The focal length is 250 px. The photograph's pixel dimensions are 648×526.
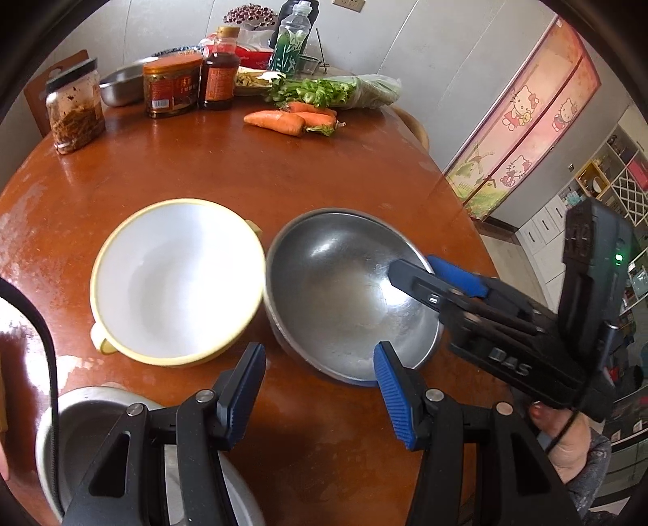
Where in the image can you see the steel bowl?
(344, 295)

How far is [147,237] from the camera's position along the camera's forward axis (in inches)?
5.54

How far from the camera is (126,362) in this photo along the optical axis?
12.6 centimetres

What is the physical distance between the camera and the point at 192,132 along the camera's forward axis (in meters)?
0.262

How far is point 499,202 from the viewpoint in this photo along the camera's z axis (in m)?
1.796

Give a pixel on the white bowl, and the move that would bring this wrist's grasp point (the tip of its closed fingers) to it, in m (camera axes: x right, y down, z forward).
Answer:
[174, 278], offset (-0.108, -0.037, 0.030)

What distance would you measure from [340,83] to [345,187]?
0.286m

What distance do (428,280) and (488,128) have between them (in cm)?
171.8

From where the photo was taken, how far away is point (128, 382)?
120 mm

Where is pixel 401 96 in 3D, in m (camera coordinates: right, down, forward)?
(0.407, -0.947, 0.955)

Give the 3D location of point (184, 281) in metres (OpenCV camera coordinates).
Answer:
(-0.101, -0.001, 0.164)

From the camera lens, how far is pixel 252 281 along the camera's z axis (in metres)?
0.141

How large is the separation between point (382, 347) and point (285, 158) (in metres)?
0.264

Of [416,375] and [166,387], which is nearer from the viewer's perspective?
[416,375]

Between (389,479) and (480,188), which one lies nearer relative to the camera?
(389,479)

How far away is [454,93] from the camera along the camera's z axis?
907 millimetres

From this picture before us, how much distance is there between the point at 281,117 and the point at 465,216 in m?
0.337

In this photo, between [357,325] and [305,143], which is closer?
[357,325]

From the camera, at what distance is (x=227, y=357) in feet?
0.509
